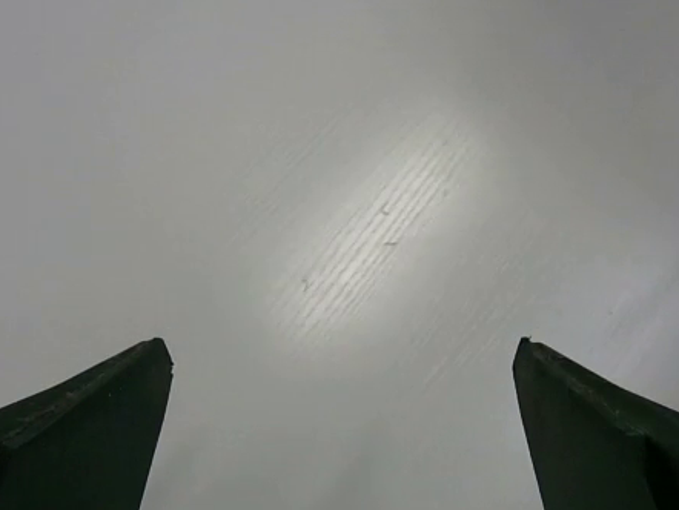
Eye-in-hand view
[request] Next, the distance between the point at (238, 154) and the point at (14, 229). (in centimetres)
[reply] 14.0 cm
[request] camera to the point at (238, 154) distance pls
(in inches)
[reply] 15.3 in
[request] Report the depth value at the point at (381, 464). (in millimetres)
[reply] 353 mm
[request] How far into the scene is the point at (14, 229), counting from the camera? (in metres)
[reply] 0.365 m
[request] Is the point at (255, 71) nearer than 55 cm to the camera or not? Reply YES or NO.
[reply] YES
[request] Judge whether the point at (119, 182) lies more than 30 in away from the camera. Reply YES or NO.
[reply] NO
